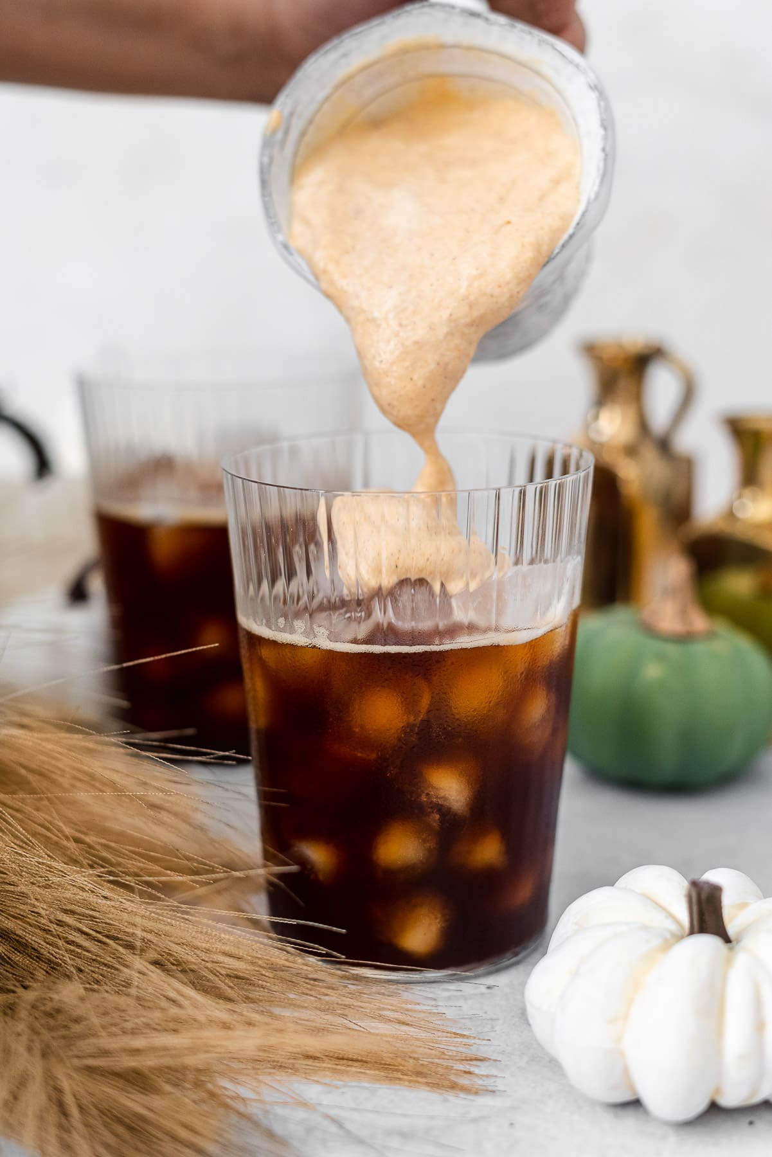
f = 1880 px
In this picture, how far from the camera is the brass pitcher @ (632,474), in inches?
about 26.0 in

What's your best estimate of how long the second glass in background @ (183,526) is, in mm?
about 107 mm

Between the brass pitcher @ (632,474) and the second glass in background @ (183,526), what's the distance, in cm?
about 19.1 cm

